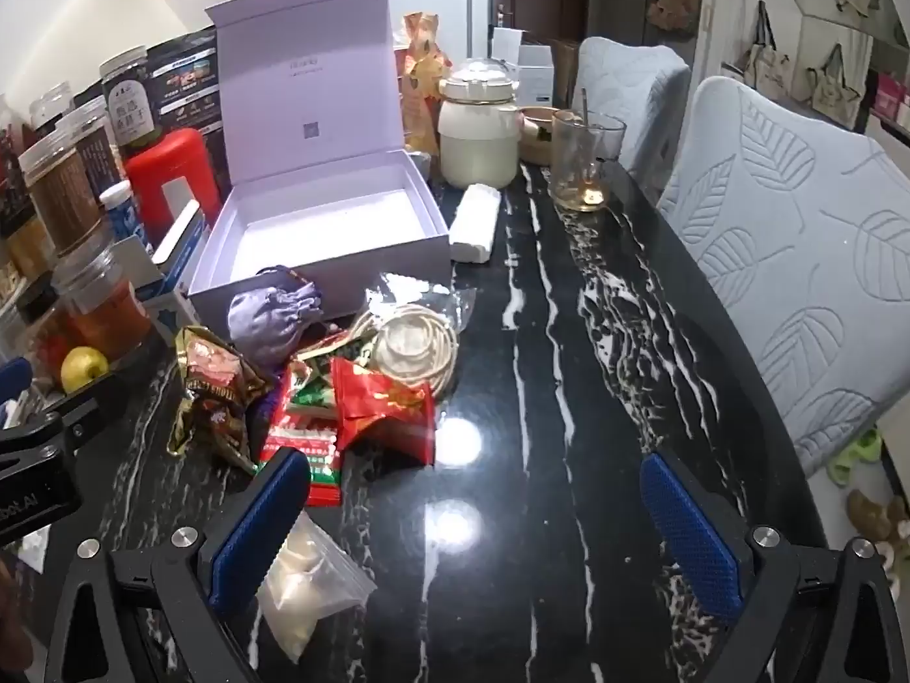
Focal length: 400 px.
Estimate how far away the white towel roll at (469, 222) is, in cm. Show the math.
Physical size ≈ 4.1 cm
Edges: (454, 220), (495, 227)
Size in pixels = √((495 − 454)² + (227 − 220)²) = 42 px
Depth = focal length × physical size / size in pixels = 400 × 4.1 / 42 = 39.0 cm
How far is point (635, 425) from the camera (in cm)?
25.0
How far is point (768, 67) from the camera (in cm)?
123.4
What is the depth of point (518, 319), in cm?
32.2
